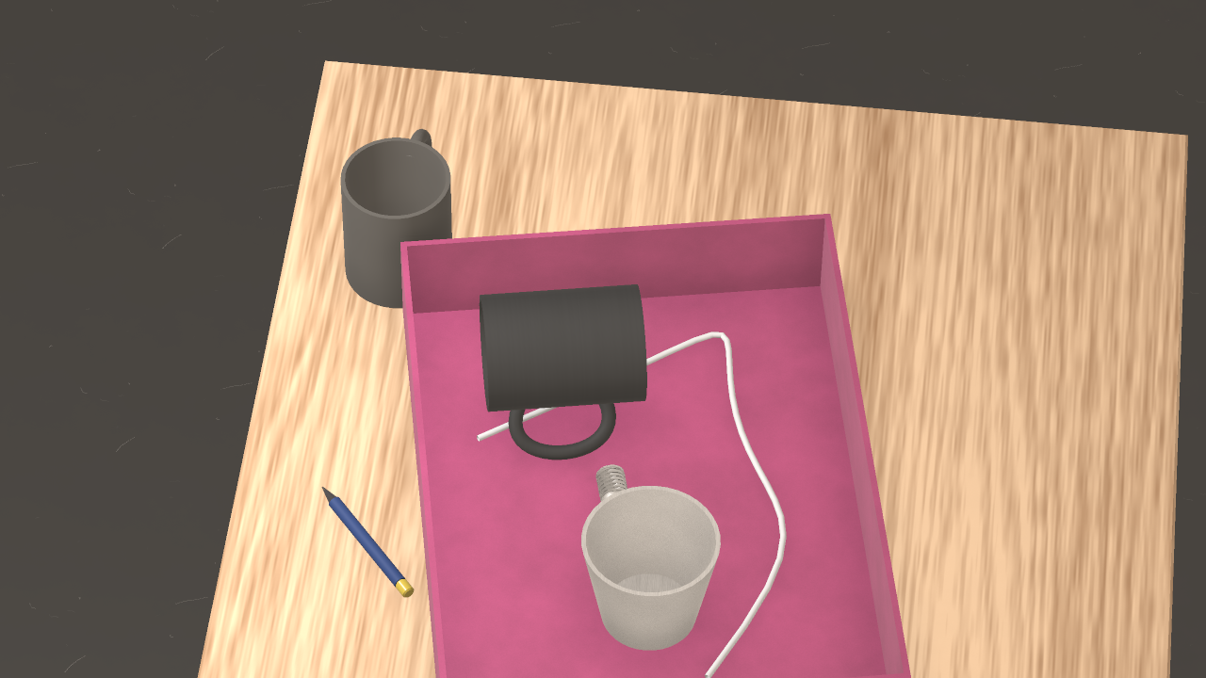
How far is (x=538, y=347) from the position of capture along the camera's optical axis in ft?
9.898

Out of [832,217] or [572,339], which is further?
[832,217]

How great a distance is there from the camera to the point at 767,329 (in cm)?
314.5

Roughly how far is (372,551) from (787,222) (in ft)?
1.235

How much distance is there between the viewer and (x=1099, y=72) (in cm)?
414.2

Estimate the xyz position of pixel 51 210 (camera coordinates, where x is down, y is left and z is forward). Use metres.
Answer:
(-0.115, 0.495, 4.020)

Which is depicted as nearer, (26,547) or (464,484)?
(464,484)

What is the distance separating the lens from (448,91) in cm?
329.4

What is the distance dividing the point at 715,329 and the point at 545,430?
15.1 centimetres

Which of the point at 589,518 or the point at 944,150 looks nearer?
the point at 589,518

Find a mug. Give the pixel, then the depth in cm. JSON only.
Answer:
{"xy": [562, 357], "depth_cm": 301.9}

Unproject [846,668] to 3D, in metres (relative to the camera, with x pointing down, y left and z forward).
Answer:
(0.217, -0.161, 2.957)

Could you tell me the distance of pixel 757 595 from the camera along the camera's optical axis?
2.994 m

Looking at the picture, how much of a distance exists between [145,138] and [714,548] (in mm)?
1290

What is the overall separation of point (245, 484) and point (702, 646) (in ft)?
1.111

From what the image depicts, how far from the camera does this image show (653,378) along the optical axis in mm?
3116

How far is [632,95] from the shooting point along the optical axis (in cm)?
329.4

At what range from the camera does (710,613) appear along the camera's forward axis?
2.984m
